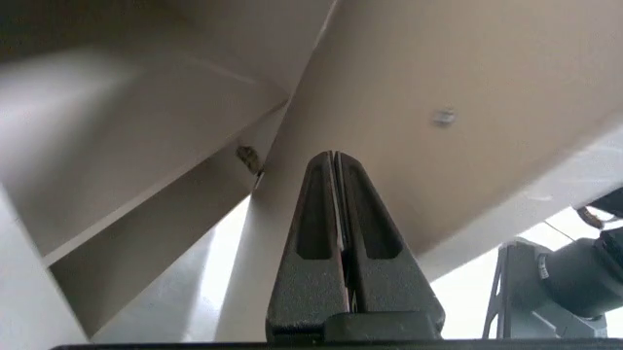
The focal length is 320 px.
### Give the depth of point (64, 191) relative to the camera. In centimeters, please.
32.3

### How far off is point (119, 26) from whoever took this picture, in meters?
0.478

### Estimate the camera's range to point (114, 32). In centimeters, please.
46.8

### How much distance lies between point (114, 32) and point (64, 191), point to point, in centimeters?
27.5

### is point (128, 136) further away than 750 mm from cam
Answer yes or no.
No.

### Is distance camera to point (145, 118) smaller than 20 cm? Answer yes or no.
No.

